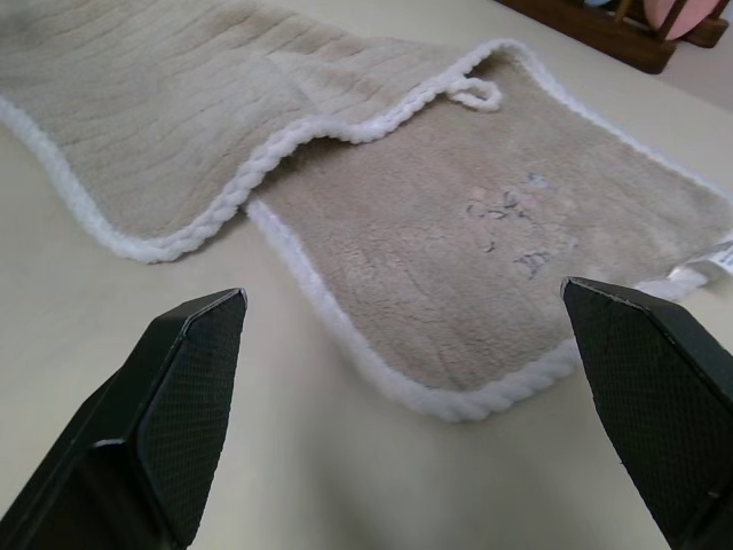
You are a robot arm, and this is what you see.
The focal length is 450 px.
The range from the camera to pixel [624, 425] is 7.7 centimeters.
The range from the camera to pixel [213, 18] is 31.1 centimeters.
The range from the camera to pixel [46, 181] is 19.7 centimeters.
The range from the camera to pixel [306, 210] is 19.7 centimeters.
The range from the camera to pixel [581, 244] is 20.0 centimeters.
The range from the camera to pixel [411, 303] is 17.0 centimeters.
